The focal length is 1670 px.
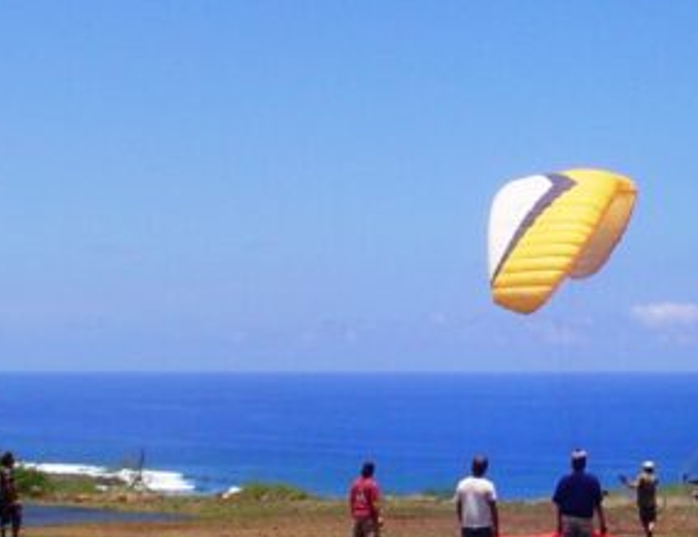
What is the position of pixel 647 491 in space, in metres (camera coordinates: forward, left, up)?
(27.35, -4.91, -3.67)

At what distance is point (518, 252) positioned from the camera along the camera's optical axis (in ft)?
68.9

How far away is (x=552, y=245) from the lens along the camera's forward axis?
2063 cm

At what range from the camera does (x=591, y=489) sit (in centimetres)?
1938

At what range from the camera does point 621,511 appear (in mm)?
36902

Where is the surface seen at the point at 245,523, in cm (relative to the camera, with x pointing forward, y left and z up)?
(3430, 212, -522)

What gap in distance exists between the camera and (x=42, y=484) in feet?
157

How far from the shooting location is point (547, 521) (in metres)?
34.9

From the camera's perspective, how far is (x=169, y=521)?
35842 mm

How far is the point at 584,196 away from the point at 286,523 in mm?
15166

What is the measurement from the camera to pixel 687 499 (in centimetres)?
4222

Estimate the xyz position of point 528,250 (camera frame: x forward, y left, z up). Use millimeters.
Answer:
(20886, -2249, 228)

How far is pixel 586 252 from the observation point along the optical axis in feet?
75.2
